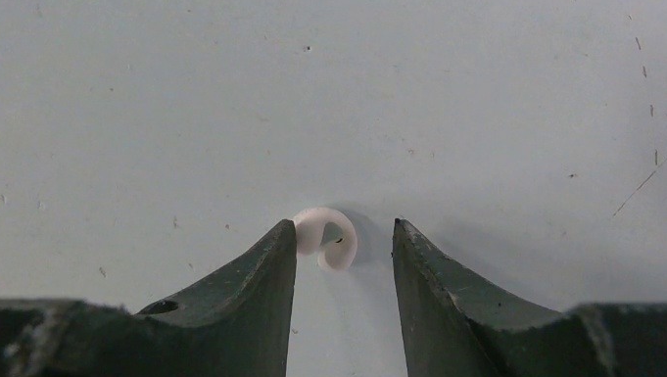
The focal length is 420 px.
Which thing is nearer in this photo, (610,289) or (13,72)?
(13,72)

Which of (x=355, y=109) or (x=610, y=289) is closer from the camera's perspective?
(x=355, y=109)

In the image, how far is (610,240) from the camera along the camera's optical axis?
0.17 m

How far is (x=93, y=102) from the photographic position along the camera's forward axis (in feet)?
0.50

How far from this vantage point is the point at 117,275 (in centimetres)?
16.9

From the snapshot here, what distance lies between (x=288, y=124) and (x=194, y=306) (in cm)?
9.3

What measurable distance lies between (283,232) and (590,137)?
0.12 m

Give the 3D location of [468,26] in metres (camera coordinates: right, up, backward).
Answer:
(0.049, 0.059, -0.150)

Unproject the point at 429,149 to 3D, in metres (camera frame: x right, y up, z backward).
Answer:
(0.037, 0.015, -0.161)

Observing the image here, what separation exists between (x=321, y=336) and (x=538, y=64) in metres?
0.14

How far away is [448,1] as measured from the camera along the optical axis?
14.8 cm

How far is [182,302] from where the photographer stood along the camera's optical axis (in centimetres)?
7.8

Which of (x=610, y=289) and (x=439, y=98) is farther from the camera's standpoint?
(x=610, y=289)

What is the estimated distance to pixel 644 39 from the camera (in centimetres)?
15.3

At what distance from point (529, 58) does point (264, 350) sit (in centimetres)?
13.6

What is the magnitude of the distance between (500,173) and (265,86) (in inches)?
3.79

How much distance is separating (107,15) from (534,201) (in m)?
0.17

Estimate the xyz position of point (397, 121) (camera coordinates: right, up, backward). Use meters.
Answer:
(0.024, 0.025, -0.158)

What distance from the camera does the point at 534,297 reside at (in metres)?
0.18

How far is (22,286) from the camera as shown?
16.9 centimetres

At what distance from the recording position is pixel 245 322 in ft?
0.24
